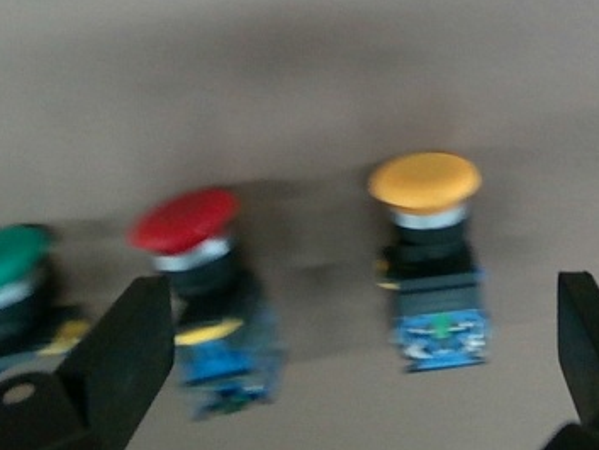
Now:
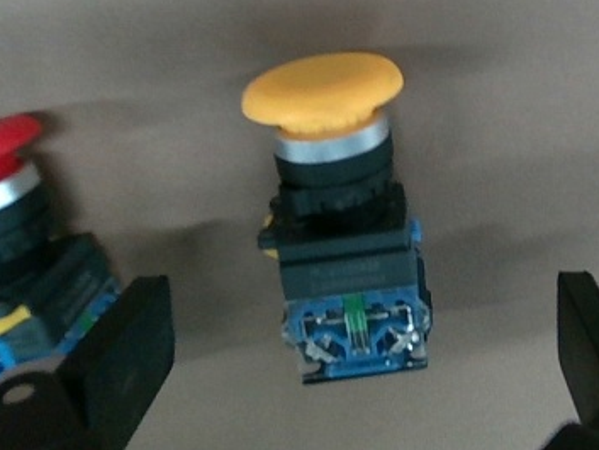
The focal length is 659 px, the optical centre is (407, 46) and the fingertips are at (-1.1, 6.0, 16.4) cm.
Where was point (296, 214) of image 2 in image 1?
[406, 261]
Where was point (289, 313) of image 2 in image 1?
[394, 325]
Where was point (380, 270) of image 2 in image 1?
[459, 298]
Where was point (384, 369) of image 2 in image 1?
[459, 363]
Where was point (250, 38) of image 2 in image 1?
[371, 141]
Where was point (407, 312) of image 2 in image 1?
[477, 327]
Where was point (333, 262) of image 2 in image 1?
[429, 292]
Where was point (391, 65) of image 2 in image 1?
[471, 165]
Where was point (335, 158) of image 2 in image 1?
[434, 227]
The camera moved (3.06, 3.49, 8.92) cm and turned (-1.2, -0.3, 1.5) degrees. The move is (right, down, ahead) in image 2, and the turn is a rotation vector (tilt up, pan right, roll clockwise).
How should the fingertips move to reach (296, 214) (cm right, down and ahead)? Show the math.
Same point in image 1: (406, 261)
Lens distortion: small
With the camera's turn undone = (406, 261) rotated by (1.2, 0.3, -1.5) degrees = (415, 246)
Disparity in x = 415 - 296 = 119 px
Pixels from centre = 415 - 407 = 8 px
Depth = (focal length * move right - pixels from centre * move ahead) / disparity = (659 * 3.06 - 8 * 8.92) / 119 = (2016.54 - 71.36) / 119 = 1945.18 / 119 = 16.3 cm
Right of the camera = (x - centre x) * depth / focal length = (296 - 407) * 16.3 / 659 = -2.7 cm
Down from the camera = (y - centre y) * depth / focal length = (214 - 46) * 16.3 / 659 = 4.2 cm
From the fingertips = (right, down, depth) - fingertips = (-2.7, 4.2, 16.3) - (-1.1, 6.0, 16.4) = (-1.6, -1.8, -0.1) cm
Between the fingers? maybe
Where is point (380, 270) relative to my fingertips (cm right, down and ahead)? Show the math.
Same point in image 1: (459, 298)
Lens distortion: small
With the camera's turn undone = (459, 298) rotated by (1.2, 0.3, -1.5) degrees = (468, 281)
Disparity in x = 468 - 380 = 88 px
Pixels from centre = 468 - 407 = 61 px
Depth = (focal length * move right - pixels from centre * move ahead) / disparity = (659 * 3.06 - 61 * 8.92) / 88 = (2016.54 - 544.12) / 88 = 1472.42 / 88 = 16.7 cm
Right of the camera = (x - centre x) * depth / focal length = (380 - 407) * 16.7 / 659 = -0.7 cm
Down from the camera = (y - centre y) * depth / focal length = (270 - 46) * 16.7 / 659 = 5.7 cm
From the fingertips = (right, down, depth) - fingertips = (-0.7, 5.7, 16.7) - (-1.1, 6.0, 16.4) = (0.4, -0.3, 0.3) cm
Between the fingers? yes
